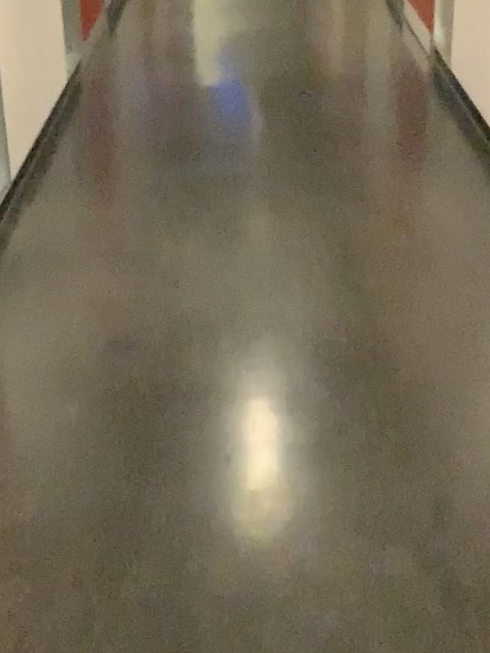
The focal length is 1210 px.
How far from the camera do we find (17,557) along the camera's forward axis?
2.03 m

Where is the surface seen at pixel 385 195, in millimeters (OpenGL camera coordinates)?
(418, 393, -3632)

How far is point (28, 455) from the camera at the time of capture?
2.33 meters

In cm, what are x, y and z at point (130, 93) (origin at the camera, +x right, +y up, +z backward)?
(-45, 92, -475)

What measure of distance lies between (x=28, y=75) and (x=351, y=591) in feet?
8.52

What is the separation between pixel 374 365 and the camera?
265 cm

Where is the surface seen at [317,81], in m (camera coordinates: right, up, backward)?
(0.29, 0.99, -4.88)

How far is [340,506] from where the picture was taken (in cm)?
217

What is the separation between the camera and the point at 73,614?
1.90m

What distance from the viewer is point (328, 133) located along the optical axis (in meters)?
4.23

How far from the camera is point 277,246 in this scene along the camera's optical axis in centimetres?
328

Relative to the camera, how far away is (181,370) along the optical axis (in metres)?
2.63

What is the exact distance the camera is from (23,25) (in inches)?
155
